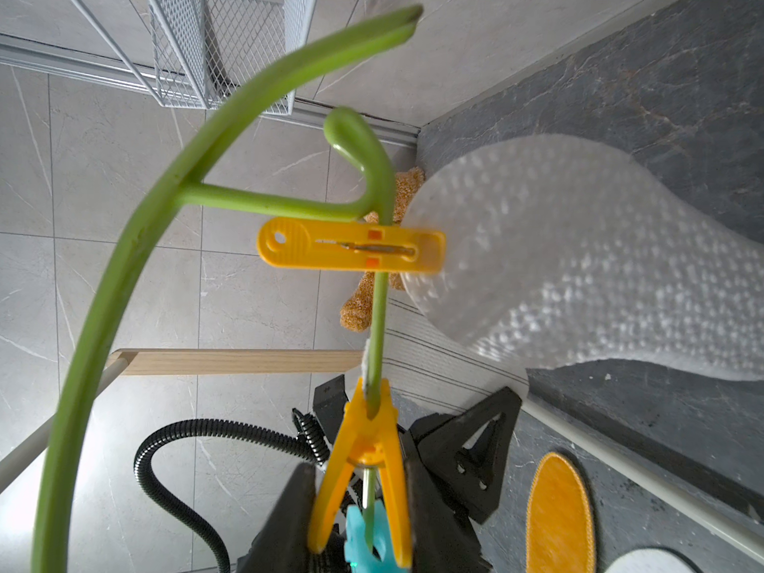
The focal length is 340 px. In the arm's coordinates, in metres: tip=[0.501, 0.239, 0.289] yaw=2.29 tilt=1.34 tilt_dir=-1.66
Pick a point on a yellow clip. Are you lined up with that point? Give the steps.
Yellow clip: at (362, 443)
Where the gripper would land if lowered vertically: (366, 478)
Offset right in the picture: about -0.012 m
Offset up in the picture: about 0.008 m
Picture right, in the arm's axes = (cos(yaw), sin(yaw)) = (cos(2.29), sin(2.29)) = (-0.659, 0.752)
Picture up, in the arm's axes = (-sin(yaw), cos(yaw)) = (-0.752, -0.659)
Move = offset right * picture right + offset up * picture up = -0.012 * (-0.659, 0.752) + 0.008 * (-0.752, -0.659) = (0.002, -0.014) m
New position = tip + move = (0.501, 0.239) + (0.002, -0.014) = (0.503, 0.225) m
Distance to move = sqrt(0.002^2 + (-0.014)^2) = 0.014 m
Lined up (within 0.02 m)? 0.014 < 0.02, so yes
